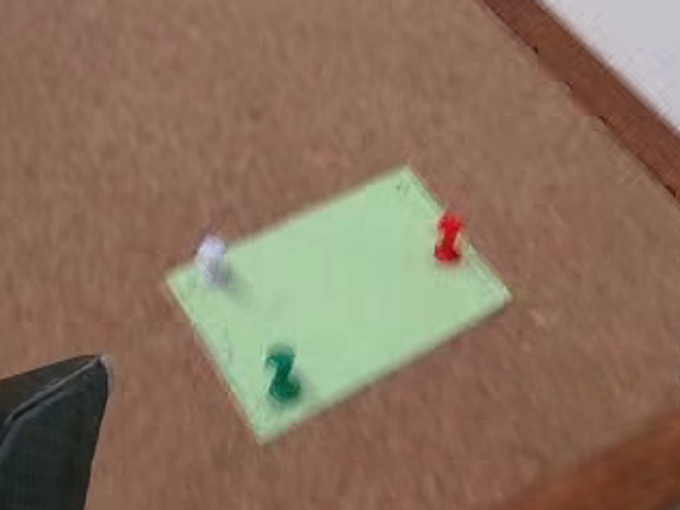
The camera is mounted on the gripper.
How far from the camera would you say pixel x=151, y=358 is?
8.0 inches
Give me the range from the camera to pixel x=558, y=218.
9.5 inches
Estimate depth: pixel x=517, y=72.
10.9 inches
